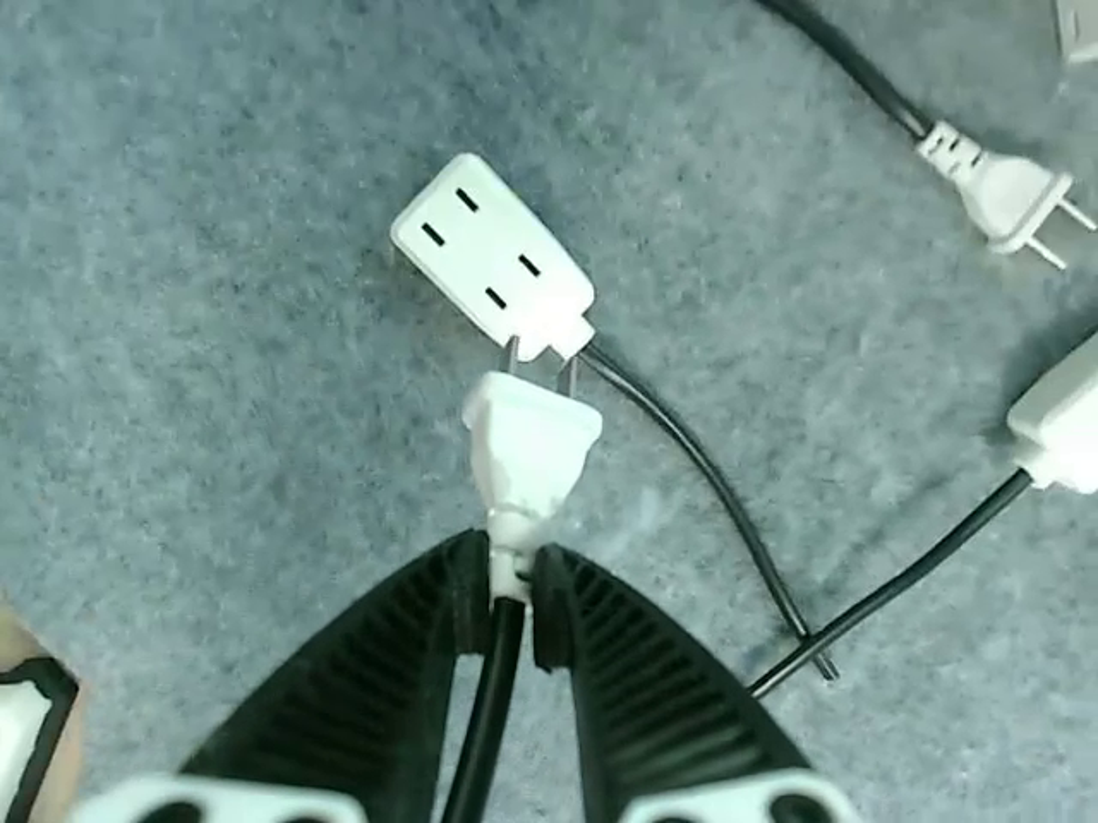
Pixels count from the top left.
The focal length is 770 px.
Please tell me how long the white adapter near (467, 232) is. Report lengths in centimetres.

5.6 cm

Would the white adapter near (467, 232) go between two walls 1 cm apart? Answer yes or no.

No

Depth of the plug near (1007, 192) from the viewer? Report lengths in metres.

0.203 m

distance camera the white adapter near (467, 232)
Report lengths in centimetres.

18.9 cm

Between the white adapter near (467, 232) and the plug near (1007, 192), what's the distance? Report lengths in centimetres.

14.1 cm

